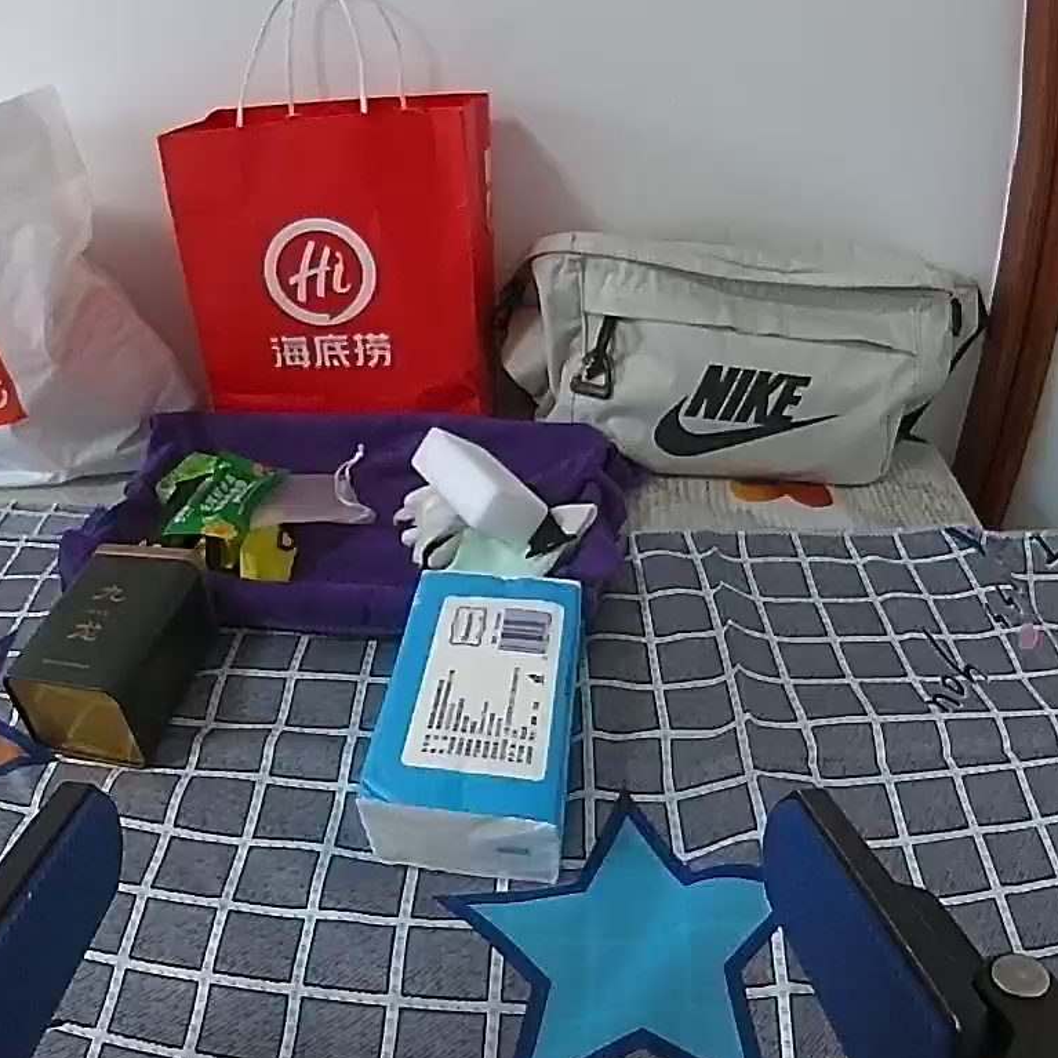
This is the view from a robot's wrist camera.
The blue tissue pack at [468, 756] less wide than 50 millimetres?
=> no
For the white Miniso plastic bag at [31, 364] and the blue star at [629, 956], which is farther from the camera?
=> the white Miniso plastic bag
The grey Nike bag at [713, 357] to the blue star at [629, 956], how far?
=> 421 millimetres
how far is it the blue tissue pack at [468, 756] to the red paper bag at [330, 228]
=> 397 millimetres
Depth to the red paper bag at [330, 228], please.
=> 577 millimetres
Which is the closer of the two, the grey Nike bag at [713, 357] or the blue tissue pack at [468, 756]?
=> the blue tissue pack
